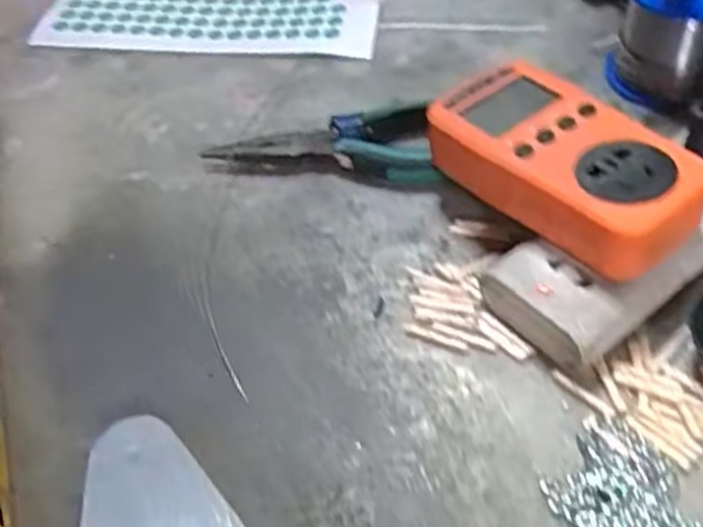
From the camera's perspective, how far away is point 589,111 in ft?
1.138

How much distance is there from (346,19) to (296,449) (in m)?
0.301

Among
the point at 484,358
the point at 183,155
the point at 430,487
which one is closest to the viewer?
the point at 430,487

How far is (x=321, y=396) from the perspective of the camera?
0.336 m

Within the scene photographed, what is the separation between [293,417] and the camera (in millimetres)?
331

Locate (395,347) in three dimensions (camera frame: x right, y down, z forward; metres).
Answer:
(0.021, 0.038, 0.347)

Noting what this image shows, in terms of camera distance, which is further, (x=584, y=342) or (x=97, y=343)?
(x=97, y=343)

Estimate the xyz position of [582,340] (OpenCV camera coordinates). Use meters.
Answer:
(0.095, 0.032, 0.307)

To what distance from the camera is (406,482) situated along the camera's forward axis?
12.03 inches

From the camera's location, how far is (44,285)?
0.390m

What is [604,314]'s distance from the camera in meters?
0.311

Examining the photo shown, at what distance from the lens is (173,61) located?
19.57 inches

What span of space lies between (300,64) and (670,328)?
10.86 inches

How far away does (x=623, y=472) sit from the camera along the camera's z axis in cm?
29.4

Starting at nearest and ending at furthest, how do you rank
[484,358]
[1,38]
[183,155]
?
[484,358]
[183,155]
[1,38]

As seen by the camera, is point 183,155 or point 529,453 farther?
point 183,155

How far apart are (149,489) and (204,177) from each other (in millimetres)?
184

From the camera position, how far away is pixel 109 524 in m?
0.293

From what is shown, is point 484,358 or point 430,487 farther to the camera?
point 484,358

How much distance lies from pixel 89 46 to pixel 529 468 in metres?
0.389

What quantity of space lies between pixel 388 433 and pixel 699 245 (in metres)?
0.162

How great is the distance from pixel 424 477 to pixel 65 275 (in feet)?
0.680

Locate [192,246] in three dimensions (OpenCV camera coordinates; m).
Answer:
(-0.080, -0.009, 0.397)
